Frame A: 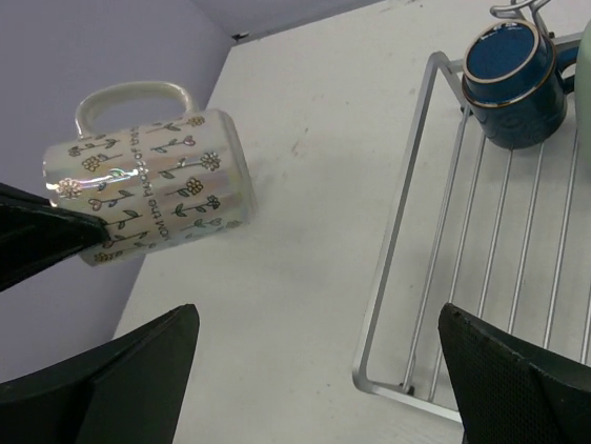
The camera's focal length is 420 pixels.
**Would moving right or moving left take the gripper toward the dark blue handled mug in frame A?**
Right.

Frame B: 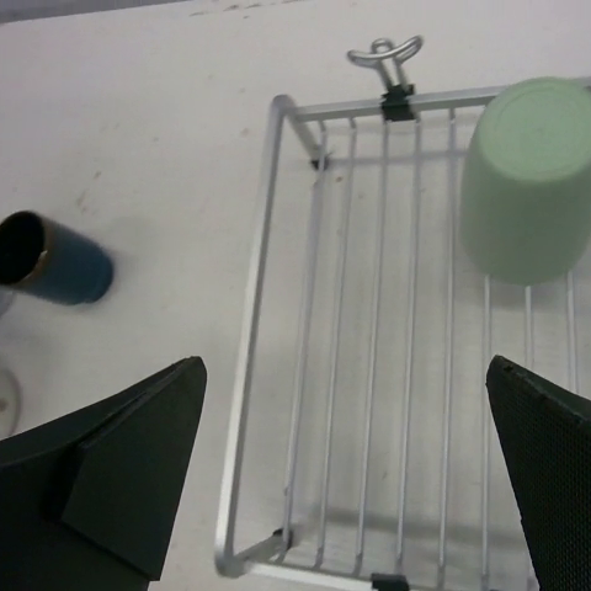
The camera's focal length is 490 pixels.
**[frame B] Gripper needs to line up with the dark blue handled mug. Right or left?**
Left.

